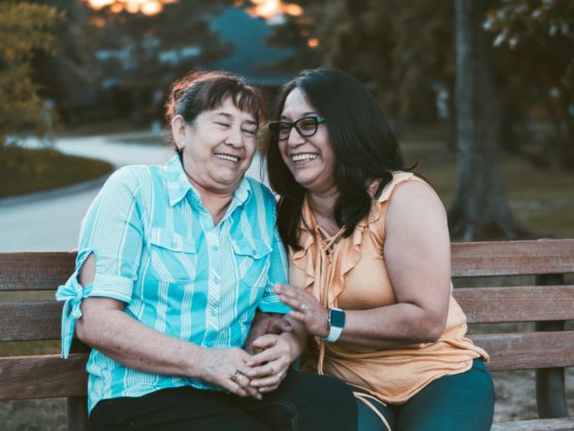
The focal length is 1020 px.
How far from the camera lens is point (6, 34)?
7.00 metres

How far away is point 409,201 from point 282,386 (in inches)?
29.3

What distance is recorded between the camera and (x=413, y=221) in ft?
11.0

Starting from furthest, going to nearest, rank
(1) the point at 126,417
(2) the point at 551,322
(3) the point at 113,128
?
(3) the point at 113,128
(2) the point at 551,322
(1) the point at 126,417

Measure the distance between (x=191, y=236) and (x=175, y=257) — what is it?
0.33 feet

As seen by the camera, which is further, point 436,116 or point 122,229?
point 436,116

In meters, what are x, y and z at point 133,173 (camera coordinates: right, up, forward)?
(-0.49, 0.13, 3.25)

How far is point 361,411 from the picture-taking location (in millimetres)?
3349

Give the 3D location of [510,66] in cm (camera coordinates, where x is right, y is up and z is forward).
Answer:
(537, 358, 2447)

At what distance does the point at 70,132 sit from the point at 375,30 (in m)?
29.2

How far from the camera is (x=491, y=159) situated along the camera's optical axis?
1387cm

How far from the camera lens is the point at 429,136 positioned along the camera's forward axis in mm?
56267

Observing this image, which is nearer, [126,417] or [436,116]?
[126,417]

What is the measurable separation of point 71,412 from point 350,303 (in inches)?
41.7

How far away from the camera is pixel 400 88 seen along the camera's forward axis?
3237 cm

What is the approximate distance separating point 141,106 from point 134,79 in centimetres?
194

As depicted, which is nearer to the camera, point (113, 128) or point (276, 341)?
point (276, 341)

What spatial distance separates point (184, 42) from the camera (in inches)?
2532

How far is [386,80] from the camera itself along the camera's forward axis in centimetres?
3443

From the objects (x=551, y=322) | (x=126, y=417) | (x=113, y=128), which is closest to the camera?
(x=126, y=417)

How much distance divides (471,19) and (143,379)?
10.9m

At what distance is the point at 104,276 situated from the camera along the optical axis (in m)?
3.03

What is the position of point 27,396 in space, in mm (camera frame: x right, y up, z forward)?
(-879, -613, 3449)
